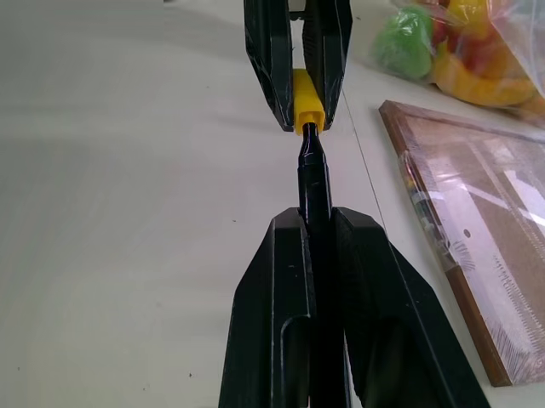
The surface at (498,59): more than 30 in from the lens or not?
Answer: no
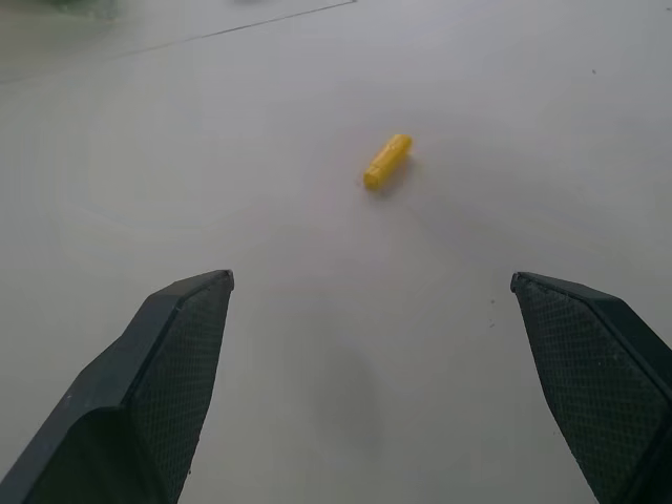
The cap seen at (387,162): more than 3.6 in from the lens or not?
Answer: yes
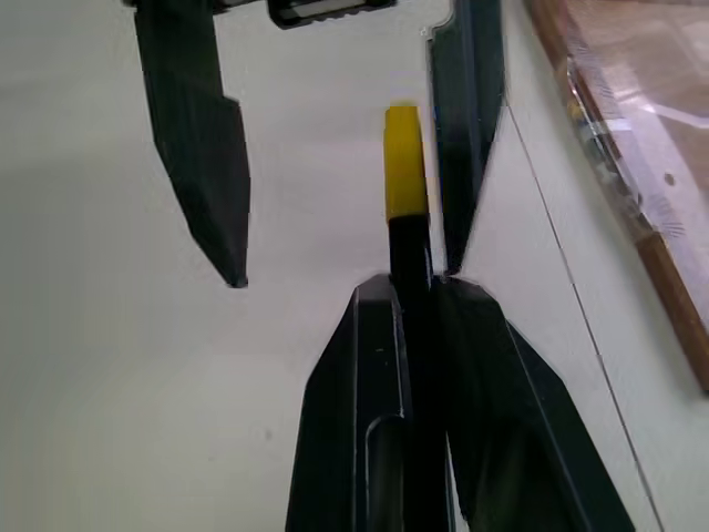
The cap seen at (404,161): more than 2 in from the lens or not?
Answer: yes
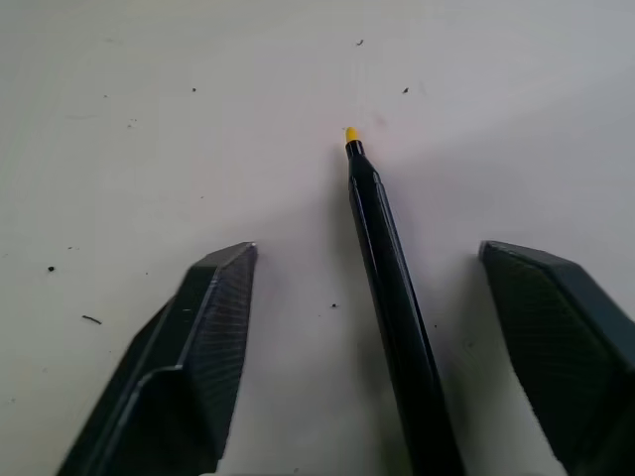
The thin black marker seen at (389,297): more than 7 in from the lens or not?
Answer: no
